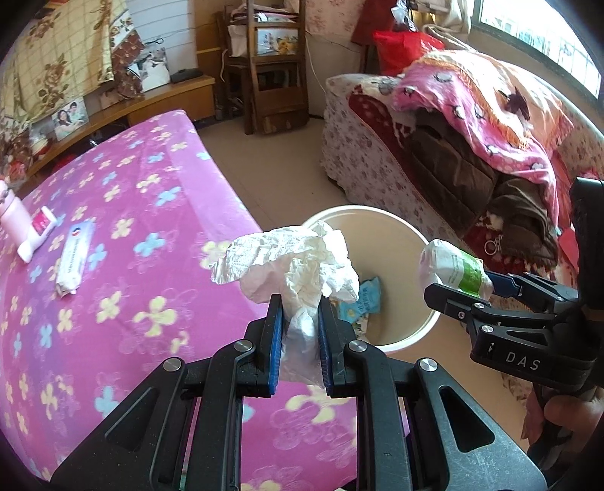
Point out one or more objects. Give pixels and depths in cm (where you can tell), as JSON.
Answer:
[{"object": "flat white packet", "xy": [73, 260]}, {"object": "pink blanket", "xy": [472, 110], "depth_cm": 38.2}, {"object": "crumpled white tissue", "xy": [299, 260], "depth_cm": 11.6}, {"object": "pink flowered table", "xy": [114, 264], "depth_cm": 22.3}, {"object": "cream trash bin", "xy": [412, 232], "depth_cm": 39.0}, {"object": "pack", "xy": [452, 267], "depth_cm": 14.7}]

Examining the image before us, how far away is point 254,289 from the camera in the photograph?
0.120 metres

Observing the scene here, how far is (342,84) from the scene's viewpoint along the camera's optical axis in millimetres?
637

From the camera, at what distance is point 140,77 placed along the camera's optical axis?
89.7 cm

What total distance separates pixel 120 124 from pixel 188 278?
4.529ft

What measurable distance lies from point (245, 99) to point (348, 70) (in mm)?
697

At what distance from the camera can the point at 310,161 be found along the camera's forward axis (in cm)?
113.9

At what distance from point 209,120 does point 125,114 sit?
0.670m

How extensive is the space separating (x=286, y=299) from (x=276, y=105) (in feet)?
4.494

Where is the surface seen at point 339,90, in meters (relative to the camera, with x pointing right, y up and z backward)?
(0.136, 0.534, -0.656)

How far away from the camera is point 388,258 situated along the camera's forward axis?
463 millimetres

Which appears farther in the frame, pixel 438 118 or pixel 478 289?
pixel 438 118

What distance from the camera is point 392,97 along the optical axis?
0.475 metres

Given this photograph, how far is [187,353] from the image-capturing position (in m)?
0.175

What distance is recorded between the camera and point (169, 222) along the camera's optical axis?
0.878 ft

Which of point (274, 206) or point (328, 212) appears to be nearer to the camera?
point (328, 212)

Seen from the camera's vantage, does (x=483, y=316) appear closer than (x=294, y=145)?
Yes

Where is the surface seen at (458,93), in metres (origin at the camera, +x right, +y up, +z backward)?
(0.383, 0.369, -0.366)
